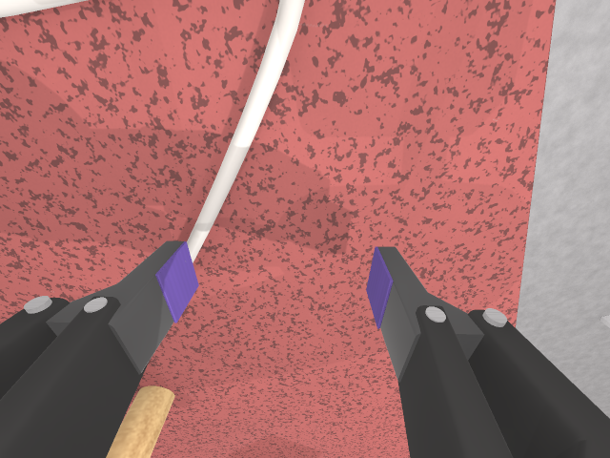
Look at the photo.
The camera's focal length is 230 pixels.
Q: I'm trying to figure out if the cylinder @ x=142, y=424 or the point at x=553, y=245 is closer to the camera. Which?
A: cylinder @ x=142, y=424
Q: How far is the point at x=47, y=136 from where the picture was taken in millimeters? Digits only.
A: 83
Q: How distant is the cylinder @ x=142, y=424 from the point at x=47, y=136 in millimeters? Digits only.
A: 185
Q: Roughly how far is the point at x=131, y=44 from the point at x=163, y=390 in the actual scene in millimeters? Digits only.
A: 218
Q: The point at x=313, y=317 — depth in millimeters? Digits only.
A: 138
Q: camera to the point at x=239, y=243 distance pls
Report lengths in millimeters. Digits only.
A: 109
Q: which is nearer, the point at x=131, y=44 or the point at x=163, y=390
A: point at x=131, y=44
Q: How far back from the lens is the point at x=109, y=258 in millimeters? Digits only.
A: 112
